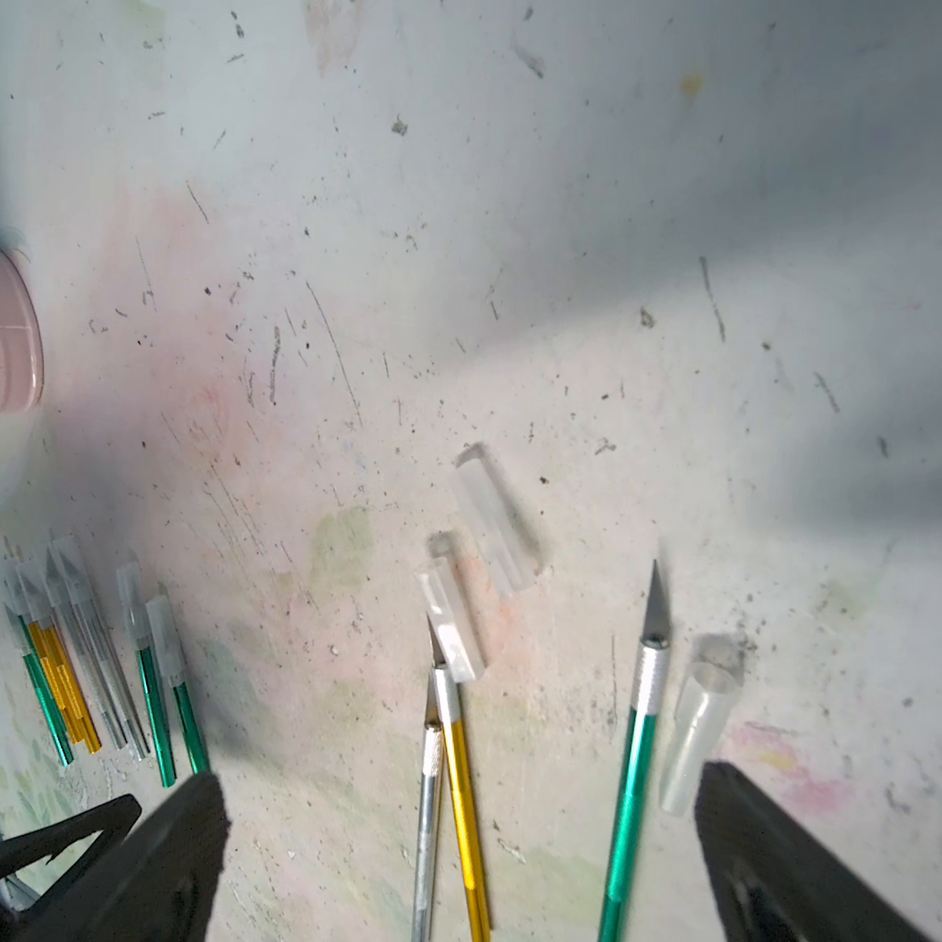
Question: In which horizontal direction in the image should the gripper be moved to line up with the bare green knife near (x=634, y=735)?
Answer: Right

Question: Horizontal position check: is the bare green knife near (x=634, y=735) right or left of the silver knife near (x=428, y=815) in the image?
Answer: Right

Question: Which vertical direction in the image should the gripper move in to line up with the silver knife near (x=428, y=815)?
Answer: Down

